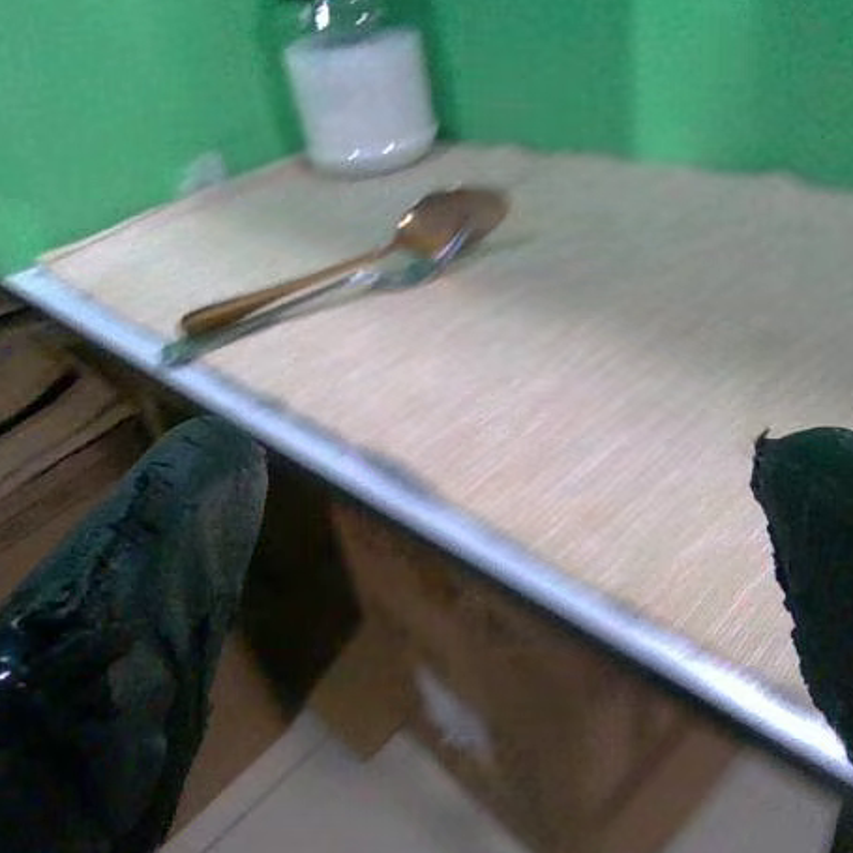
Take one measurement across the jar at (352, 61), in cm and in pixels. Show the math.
Physical span ≈ 10.3 cm
Endpoints: (287, 72), (422, 50)
Apparent span = √((422 - 287)² + (72 - 50)²) = 137 px
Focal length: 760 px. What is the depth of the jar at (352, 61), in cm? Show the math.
Distance = focal length · physical span / apparent span = 760 · 10.3 / 137 = 57.1 cm
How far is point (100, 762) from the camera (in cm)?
6.2
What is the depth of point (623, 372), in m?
0.316
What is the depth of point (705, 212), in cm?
42.8
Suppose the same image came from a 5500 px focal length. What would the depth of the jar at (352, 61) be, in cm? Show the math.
Distance = focal length · physical span / apparent span = 5500 · 10.3 / 137 = 413.5 cm
